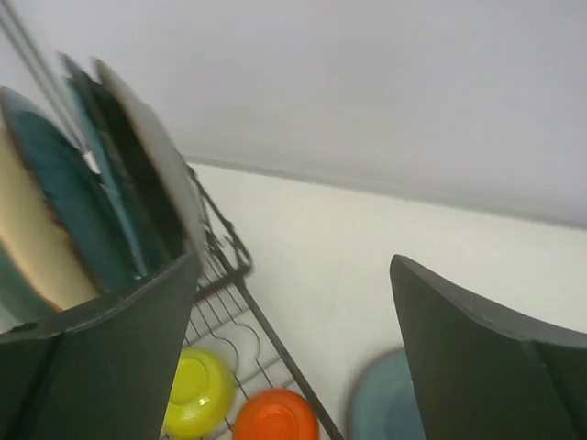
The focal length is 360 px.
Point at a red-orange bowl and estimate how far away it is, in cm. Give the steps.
Position in the image: (276, 417)
Endpoints: (238, 413), (315, 413)
Size in the image = 315 - 238 = 77 px
Real size ~ 9.4 cm
Depth = focal length * real size / size in the image = 360 * 9.4 / 77 = 43.9 cm
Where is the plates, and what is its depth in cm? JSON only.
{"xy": [119, 182], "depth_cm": 23.0}
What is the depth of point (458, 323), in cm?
8.8
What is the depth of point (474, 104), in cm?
55.2
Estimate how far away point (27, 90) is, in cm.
67.4
